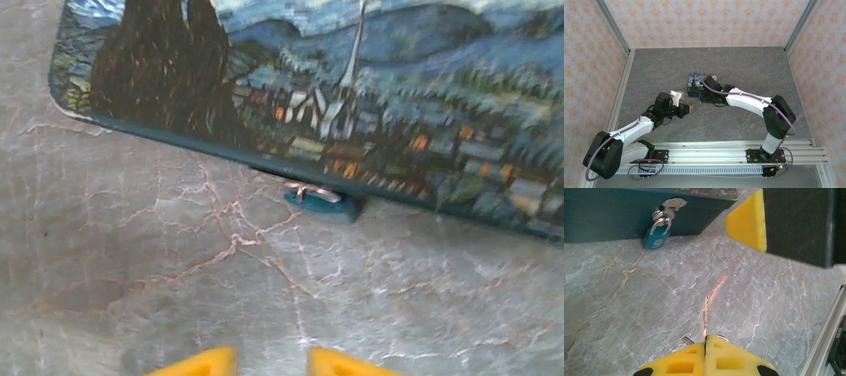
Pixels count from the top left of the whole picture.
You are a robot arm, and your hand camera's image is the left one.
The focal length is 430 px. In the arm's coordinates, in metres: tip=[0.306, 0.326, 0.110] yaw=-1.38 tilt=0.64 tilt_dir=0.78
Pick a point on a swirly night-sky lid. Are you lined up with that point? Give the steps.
Swirly night-sky lid: pixel (412, 55)
Where the gripper would land if it went straight down: (358, 305)
Offset right in the picture: about 0.029 m
Offset up in the picture: about 0.071 m
Picture right, in the arm's axes = (cos(yaw), sin(yaw)) = (cos(-1.38), sin(-1.38)) = (0.190, -0.982)
Picture up, in the arm's axes = (-sin(yaw), cos(yaw)) = (0.982, 0.190)
Move = offset right * picture right + offset up * picture up = 0.029 * (0.190, -0.982) + 0.071 * (0.982, 0.190) = (0.075, -0.015) m
New position = tip + move = (0.306, 0.326) + (0.075, -0.015) = (0.381, 0.311) m
Distance to move = sqrt(0.075^2 + (-0.015)^2) = 0.076 m
Lined up (within 0.02 m)? 0.076 >= 0.02, so no
